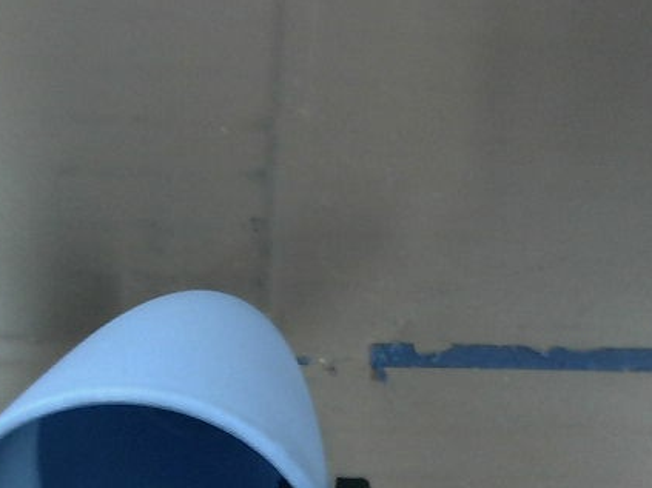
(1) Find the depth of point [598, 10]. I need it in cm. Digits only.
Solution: 29.1
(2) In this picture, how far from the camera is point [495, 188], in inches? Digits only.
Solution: 11.5
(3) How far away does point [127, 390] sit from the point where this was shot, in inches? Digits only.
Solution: 4.9
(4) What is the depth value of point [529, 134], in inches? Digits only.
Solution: 11.5
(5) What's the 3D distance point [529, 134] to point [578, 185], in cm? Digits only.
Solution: 3.0
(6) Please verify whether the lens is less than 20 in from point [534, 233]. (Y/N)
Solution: Y
